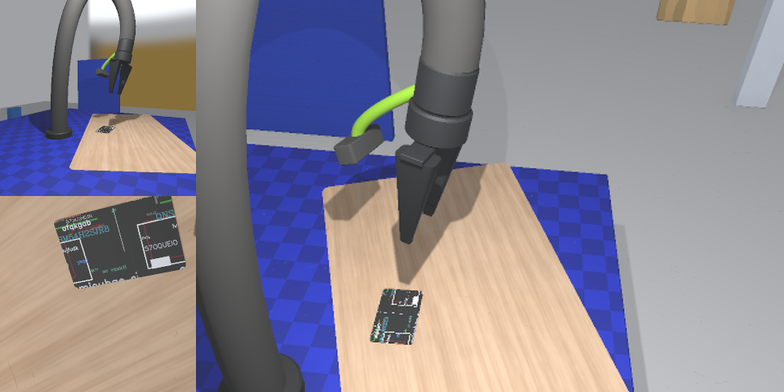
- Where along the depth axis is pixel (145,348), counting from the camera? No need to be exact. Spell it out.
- twenty-four centimetres
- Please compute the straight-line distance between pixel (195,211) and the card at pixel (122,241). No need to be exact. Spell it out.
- five centimetres
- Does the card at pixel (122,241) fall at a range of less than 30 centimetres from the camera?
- yes
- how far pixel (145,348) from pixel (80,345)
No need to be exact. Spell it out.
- five centimetres
